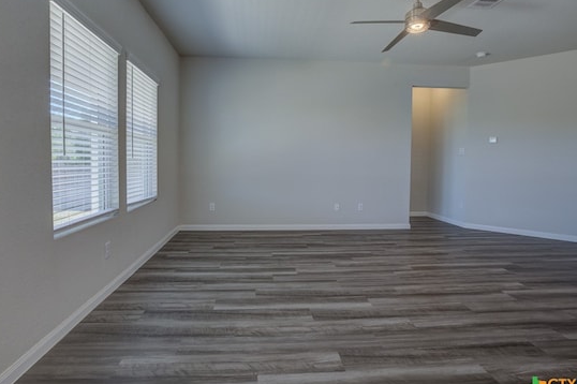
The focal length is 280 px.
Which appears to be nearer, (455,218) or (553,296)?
(553,296)

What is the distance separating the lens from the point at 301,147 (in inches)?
188

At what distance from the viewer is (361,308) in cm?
232

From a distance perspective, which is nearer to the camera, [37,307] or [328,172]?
[37,307]

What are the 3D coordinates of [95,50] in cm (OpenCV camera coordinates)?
(-149, -109, 207)

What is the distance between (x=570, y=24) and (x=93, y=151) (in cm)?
534

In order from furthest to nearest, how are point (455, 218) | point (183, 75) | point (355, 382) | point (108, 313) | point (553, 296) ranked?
point (455, 218), point (183, 75), point (553, 296), point (108, 313), point (355, 382)

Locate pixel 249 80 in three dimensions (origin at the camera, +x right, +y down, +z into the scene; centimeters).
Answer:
(-66, -184, 457)

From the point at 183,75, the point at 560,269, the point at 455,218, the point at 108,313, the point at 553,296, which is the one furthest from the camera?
the point at 455,218

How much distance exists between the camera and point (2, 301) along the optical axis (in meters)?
1.34

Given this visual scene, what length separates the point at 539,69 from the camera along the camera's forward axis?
4.55 m

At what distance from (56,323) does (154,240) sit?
178 cm

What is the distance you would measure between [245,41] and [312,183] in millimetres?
2428

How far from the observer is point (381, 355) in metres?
1.77

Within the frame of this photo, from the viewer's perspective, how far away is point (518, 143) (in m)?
4.81

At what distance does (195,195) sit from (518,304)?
164 inches

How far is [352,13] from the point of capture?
122 inches

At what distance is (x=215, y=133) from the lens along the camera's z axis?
4588 millimetres

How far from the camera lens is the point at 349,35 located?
367cm

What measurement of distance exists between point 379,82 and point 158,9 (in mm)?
3534

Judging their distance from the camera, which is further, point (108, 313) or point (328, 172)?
point (328, 172)

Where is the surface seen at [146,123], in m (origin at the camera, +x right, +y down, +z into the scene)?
(-1.67, -0.80, 3.20)

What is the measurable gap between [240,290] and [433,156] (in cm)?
522
